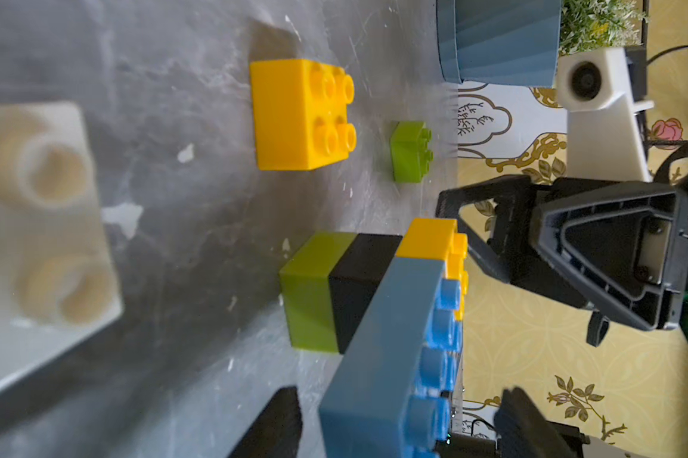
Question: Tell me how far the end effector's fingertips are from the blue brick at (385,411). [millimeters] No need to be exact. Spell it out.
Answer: Eleven millimetres

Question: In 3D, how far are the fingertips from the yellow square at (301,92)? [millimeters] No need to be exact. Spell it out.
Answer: Eighty-five millimetres

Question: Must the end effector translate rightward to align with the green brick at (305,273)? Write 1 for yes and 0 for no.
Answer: 0

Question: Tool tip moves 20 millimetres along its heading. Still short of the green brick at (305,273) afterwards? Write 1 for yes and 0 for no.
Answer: 1

